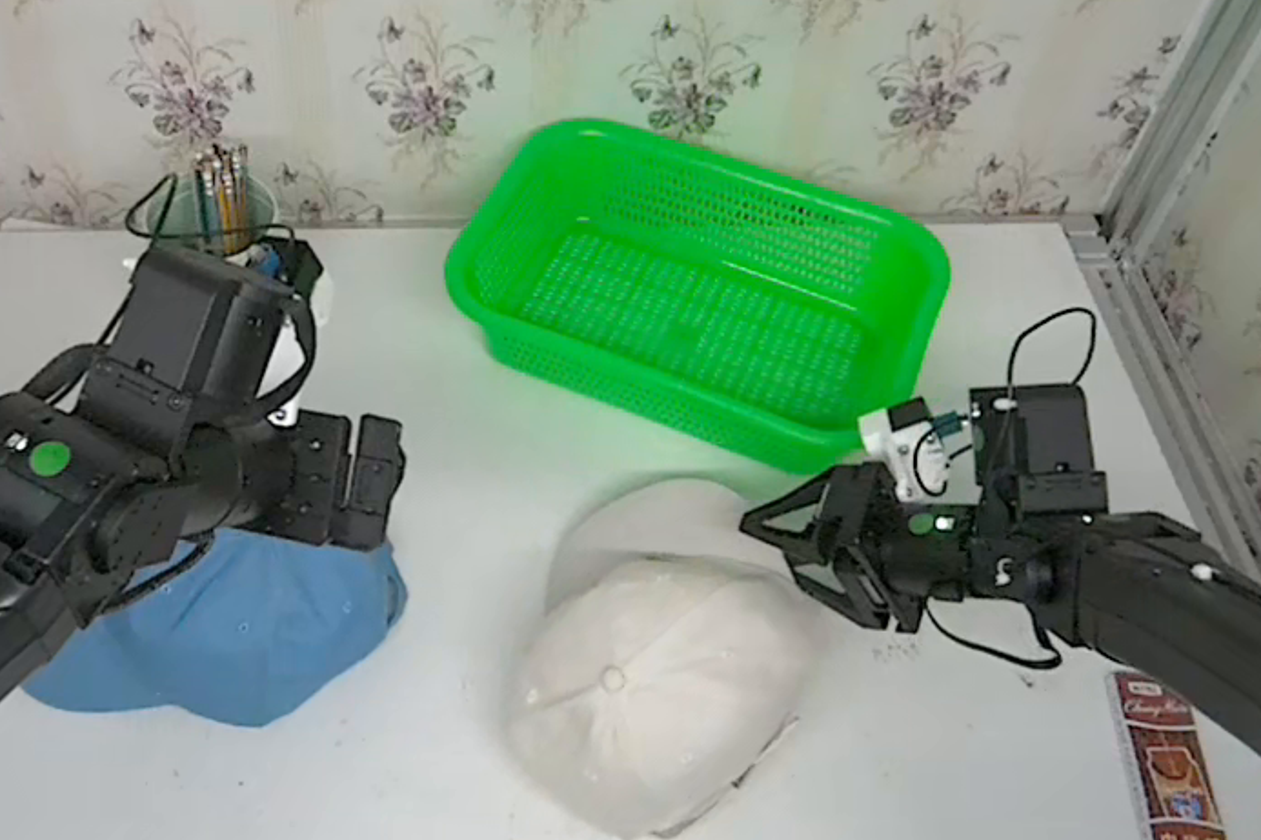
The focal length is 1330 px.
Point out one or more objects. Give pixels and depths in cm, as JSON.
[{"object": "bundle of coloured pencils", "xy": [222, 175], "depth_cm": 102.2}]
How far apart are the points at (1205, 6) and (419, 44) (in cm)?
65.1
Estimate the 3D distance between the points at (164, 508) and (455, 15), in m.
0.697
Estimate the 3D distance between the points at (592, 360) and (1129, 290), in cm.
56.6
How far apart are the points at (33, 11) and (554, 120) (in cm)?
45.0
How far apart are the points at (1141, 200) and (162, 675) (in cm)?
96.6
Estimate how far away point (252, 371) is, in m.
0.570
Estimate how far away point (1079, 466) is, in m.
0.737
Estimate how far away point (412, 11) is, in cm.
111.0
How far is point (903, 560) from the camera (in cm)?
80.1
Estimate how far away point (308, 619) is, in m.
0.876
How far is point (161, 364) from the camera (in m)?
0.540
